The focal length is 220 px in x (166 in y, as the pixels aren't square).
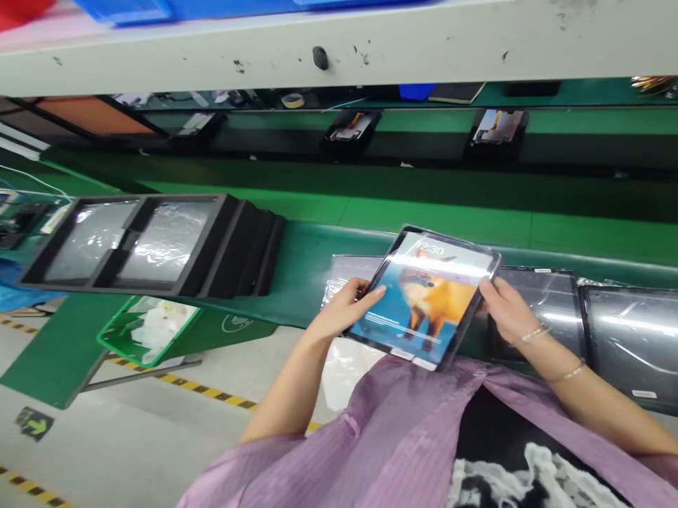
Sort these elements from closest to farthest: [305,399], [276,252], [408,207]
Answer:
1. [305,399]
2. [408,207]
3. [276,252]

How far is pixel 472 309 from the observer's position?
284mm

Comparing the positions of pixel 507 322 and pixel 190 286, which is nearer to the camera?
pixel 507 322

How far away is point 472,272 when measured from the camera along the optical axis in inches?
11.47

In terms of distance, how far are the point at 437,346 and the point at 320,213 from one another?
541 millimetres

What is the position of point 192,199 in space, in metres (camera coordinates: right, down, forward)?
(-0.319, -0.165, 0.613)

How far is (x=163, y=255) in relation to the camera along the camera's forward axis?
1.932ft

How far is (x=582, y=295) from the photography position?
0.343 m

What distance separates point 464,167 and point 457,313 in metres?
0.551

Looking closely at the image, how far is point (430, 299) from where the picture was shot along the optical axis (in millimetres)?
306

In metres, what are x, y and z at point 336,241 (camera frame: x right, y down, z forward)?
(-0.002, -0.044, 0.631)

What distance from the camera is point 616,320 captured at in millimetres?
304

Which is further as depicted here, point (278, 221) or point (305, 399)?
point (278, 221)

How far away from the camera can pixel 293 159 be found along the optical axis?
32.23 inches

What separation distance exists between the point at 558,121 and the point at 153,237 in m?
1.119

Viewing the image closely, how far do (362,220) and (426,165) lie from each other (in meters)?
0.291

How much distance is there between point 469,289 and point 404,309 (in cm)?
10.1

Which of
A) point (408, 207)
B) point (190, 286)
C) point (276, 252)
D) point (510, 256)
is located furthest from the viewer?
point (276, 252)

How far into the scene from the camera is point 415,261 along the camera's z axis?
0.322 meters

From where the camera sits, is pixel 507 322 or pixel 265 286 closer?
pixel 507 322

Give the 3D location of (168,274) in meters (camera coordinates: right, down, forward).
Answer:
(-0.335, 0.056, 0.561)

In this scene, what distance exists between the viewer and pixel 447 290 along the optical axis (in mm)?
299

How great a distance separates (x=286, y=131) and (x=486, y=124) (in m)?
0.683
